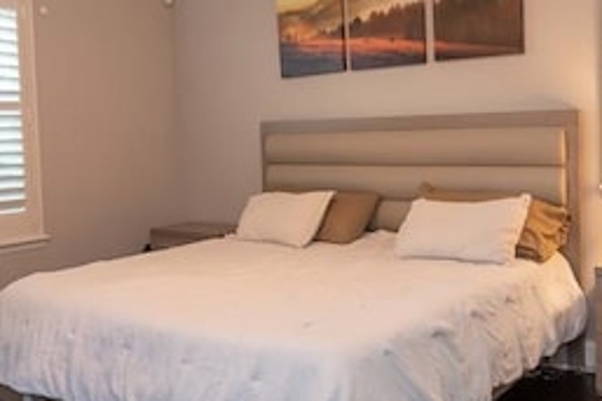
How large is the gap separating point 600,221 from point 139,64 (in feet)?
11.0

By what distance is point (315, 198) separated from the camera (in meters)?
4.43

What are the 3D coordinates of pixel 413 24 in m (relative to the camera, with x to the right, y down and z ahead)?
(0.67, -1.05, 4.36)

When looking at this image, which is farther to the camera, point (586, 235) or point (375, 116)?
point (375, 116)

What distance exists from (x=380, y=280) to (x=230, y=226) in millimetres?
2208

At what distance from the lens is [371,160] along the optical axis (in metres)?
4.51

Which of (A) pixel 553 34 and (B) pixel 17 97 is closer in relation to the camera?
(A) pixel 553 34

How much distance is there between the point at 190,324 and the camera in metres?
2.64

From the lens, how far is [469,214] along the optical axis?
12.0 ft

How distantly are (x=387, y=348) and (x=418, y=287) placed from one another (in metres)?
0.67

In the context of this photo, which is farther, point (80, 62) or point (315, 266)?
point (80, 62)

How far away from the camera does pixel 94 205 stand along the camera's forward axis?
515cm

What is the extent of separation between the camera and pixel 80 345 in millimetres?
2871

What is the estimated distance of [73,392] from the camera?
9.40 ft

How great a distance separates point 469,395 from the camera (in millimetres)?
2727

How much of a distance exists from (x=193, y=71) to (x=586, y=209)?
120 inches

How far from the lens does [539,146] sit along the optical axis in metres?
3.84

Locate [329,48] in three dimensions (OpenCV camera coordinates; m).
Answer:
(0.18, -0.99, 4.74)

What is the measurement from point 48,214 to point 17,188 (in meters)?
0.28

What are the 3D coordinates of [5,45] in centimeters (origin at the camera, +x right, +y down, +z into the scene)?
(-184, -97, 454)

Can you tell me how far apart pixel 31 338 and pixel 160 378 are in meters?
0.77

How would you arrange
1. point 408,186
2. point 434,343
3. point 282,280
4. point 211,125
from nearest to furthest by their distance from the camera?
point 434,343
point 282,280
point 408,186
point 211,125

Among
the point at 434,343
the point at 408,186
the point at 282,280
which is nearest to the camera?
the point at 434,343
